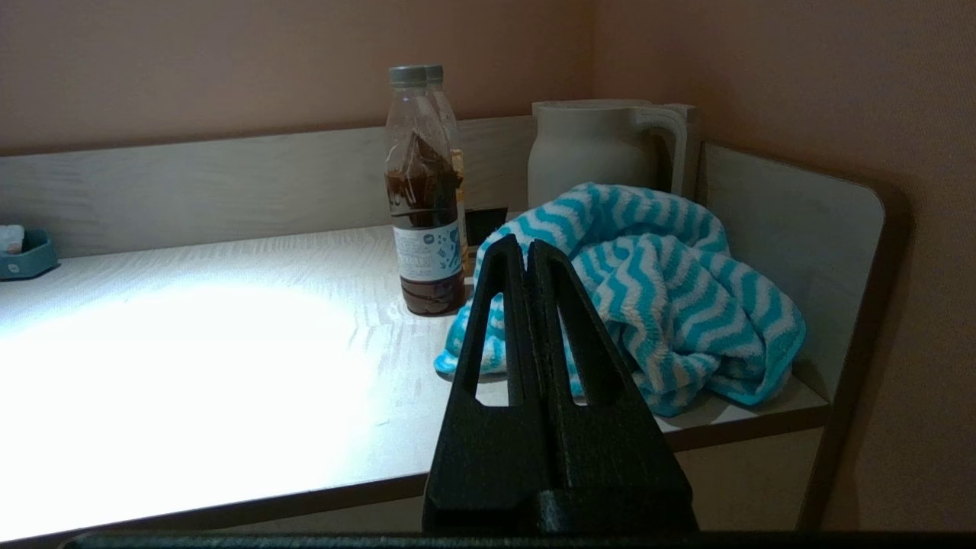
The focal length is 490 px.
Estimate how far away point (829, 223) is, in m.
0.324
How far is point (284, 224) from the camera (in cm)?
75.9
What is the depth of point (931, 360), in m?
0.290
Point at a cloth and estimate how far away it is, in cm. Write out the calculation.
Pixel: (706, 325)
Opposite edges: (539, 206), (782, 386)
Size in the image = sqrt((782 - 539)**2 + (386 - 206)**2) = 302 px
Actual size ~ 21.6 cm
Depth = focal length * actual size / size in the image = 490 * 21.6 / 302 = 35.0 cm
